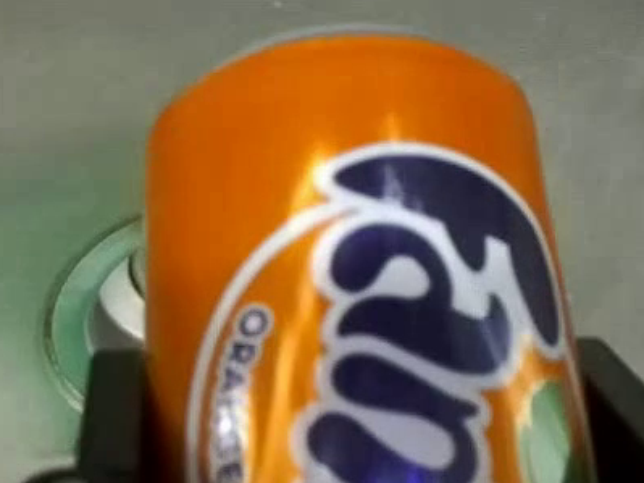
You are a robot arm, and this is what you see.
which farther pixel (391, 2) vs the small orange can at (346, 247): Pixel (391, 2).
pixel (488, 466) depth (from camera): 13 cm.
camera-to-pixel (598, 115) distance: 35 cm.
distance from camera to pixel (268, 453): 13 cm.
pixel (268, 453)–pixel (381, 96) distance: 5 cm.
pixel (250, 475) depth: 13 cm.
